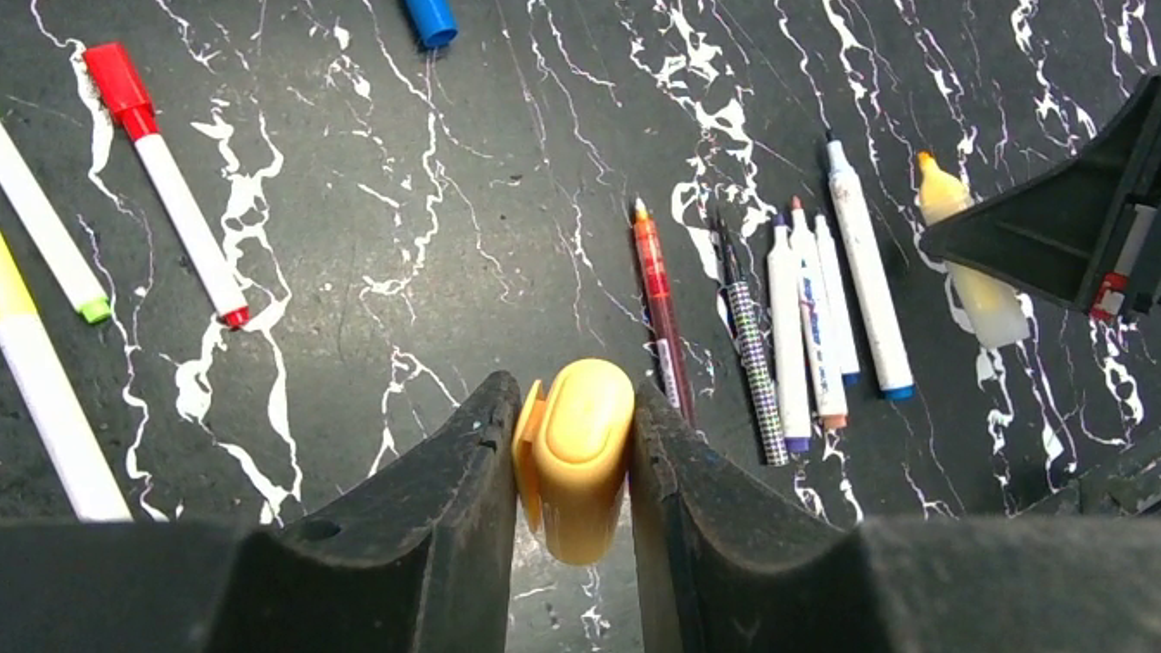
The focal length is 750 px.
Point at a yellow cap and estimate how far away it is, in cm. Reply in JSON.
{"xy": [569, 451], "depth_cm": 11.5}
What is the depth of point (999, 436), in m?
0.399
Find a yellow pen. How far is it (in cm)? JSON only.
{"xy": [9, 310], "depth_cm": 23.0}
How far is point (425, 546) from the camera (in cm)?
6.7
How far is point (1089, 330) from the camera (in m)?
0.443
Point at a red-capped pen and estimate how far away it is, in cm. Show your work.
Position in the image: (106, 59)
Edge pixels: (99, 45), (239, 325)
Span in pixels = sqrt((239 - 99)^2 + (325 - 45)^2) = 313 px
Real span ≈ 10.5 cm
Depth = focal length * real span / span in pixels = 750 * 10.5 / 313 = 25.2 cm
